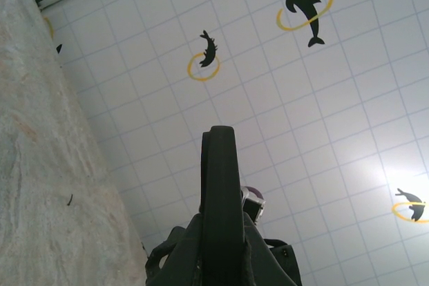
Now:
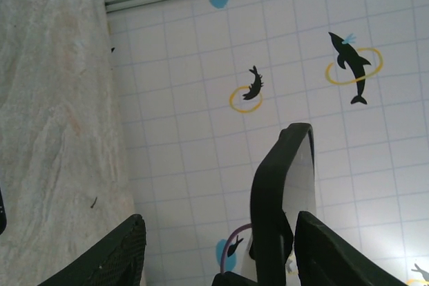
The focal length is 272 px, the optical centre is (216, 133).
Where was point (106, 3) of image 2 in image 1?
[37, 0]
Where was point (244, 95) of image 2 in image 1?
[200, 63]
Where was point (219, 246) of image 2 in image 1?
hidden
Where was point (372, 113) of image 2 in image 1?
[332, 52]
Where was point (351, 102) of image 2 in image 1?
[309, 45]
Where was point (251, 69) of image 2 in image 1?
[202, 34]
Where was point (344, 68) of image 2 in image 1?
[294, 11]
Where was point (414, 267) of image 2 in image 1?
[398, 192]
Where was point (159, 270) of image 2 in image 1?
hidden
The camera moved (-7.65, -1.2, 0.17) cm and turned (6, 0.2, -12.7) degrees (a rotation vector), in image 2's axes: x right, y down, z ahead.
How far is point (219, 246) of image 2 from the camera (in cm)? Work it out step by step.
Same point in image 1: hidden, so can't triangulate
Depth: about 68.3 cm
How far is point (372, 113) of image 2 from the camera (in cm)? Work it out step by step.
Same point in image 1: (332, 52)
Lens distortion: small
Without the rotation = (332, 52) rotated by (-6, -0.2, 12.7) degrees = (340, 109)
Disparity in x = 340 - 372 = -32 px
Pixels from centre = 340 - 216 = 124 px
Depth = (focal length * move right - pixels from centre * move ahead) / disparity = (272 * (-7.65) - 124 * 0.17) / (-32) = (-2080.8 - 21.08) / (-32) = -2101.88 / (-32) = 65.7 cm
